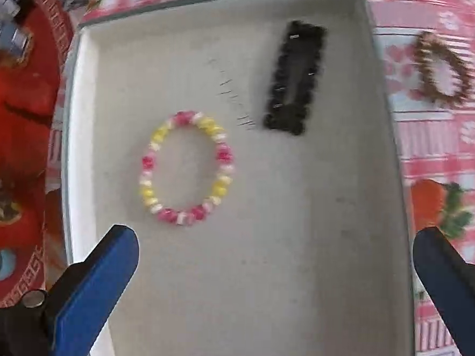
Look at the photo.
width (the black beaded barrette at (293, 79)): 0.03 m
the white tray depth from viewpoint: 0.19 m
